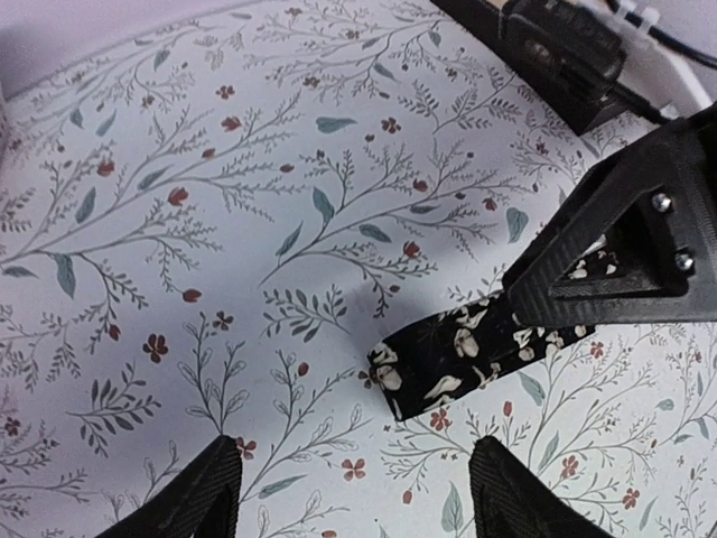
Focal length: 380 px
- the surface at column 119, row 205 distance from viewpoint: 23.7 cm
- depth at the surface at column 104, row 175: 24.5 cm
- more distant: the surface at column 225, row 226 or the surface at column 301, row 407: the surface at column 225, row 226
